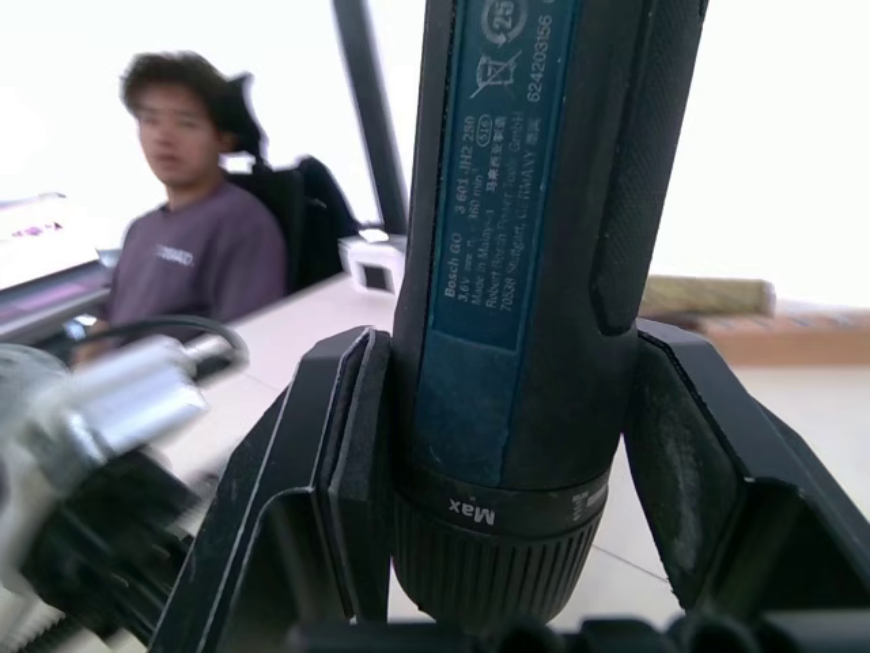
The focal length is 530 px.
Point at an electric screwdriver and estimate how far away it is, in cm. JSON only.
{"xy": [551, 109], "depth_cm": 6.1}
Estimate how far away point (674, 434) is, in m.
0.070
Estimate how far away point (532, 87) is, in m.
0.062
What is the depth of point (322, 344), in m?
0.082
